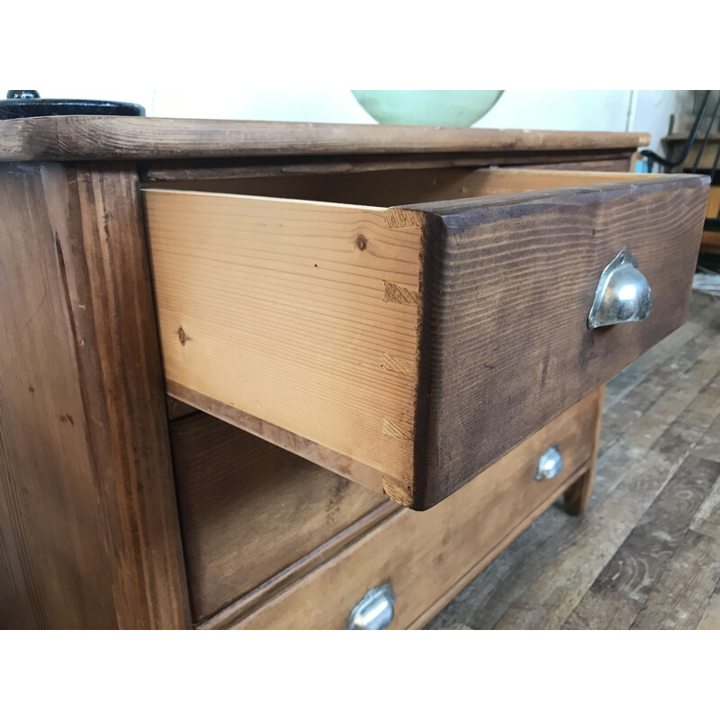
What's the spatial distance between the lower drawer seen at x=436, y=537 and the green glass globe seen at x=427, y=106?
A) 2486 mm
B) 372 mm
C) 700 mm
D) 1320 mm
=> C
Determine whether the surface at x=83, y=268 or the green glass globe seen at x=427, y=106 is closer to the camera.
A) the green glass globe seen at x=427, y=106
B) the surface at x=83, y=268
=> B
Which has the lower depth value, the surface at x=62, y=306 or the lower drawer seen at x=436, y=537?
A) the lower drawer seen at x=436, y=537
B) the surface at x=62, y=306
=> B
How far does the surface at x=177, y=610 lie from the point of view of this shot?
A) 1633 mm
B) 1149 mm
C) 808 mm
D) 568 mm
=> B
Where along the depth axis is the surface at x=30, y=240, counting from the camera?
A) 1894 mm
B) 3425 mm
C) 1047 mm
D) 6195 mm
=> C
